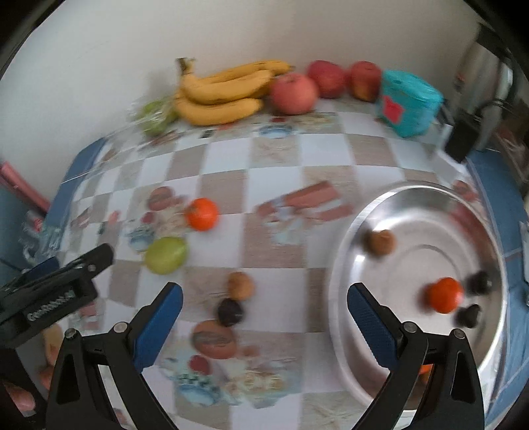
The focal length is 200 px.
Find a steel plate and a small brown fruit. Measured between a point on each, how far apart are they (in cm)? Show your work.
Steel plate: at (344, 251), depth ≈ 15.9 cm
Small brown fruit: at (240, 285), depth ≈ 17.1 cm
Gap in the image plane ≈ 9.2 cm
Depth gap = 17.1 − 15.9 = 1.2 cm
Straight-line distance = √(gap in the image plane² + depth gap²) = √(9.2² + 1.2²) = 9.3 cm
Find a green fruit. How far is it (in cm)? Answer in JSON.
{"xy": [165, 255], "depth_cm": 18.9}
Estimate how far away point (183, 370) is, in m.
0.161
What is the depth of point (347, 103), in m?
0.285
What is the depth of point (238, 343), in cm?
16.9
